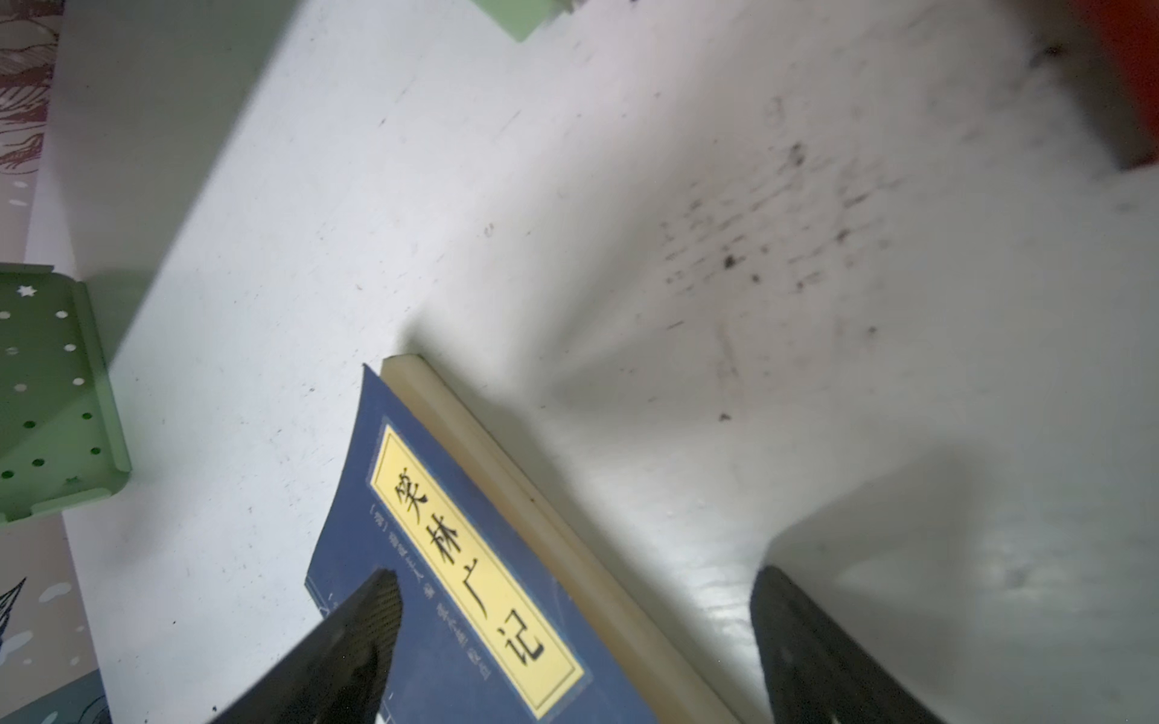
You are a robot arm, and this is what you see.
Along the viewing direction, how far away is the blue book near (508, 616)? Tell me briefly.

The camera sees the blue book near (508, 616) at a depth of 11.9 centimetres.

